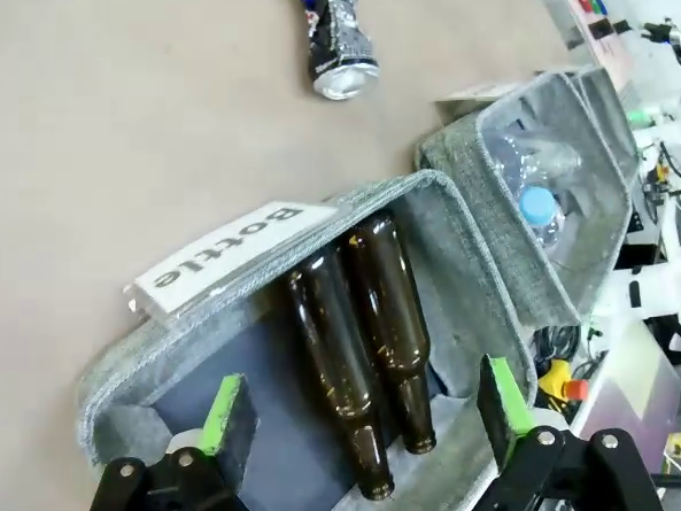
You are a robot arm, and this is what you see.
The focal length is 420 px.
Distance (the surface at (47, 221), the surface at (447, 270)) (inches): 11.5
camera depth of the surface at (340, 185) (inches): 13.3
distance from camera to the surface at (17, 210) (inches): 7.7
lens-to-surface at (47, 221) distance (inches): 8.1
